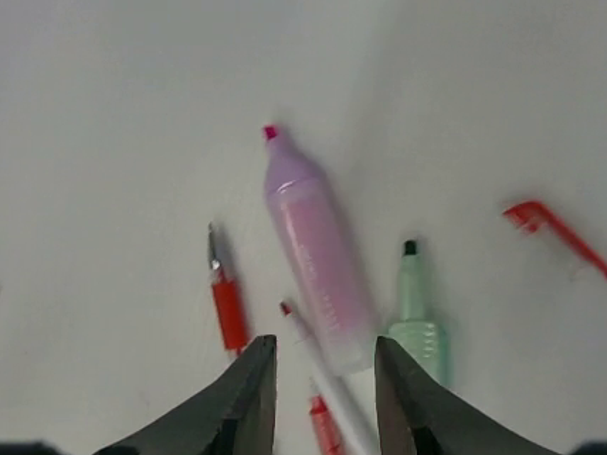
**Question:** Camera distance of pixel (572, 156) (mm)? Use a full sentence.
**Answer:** The z-distance from the camera to pixel (572, 156) is 196 mm.

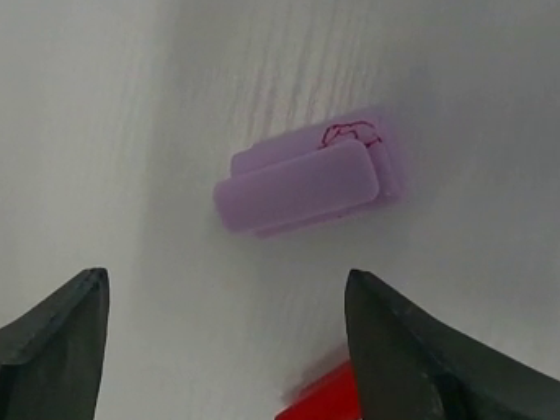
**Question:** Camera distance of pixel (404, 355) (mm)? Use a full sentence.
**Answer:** The z-distance from the camera to pixel (404, 355) is 101 mm.

